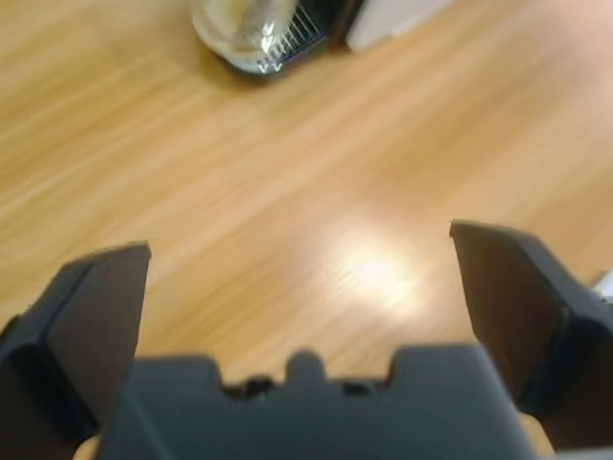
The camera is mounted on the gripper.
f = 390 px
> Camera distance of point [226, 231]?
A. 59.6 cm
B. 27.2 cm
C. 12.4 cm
B
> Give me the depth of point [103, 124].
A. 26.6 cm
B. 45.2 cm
A
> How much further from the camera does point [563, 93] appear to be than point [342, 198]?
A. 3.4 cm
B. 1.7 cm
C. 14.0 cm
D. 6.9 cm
D
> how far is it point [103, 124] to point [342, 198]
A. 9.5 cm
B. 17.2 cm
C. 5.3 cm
B
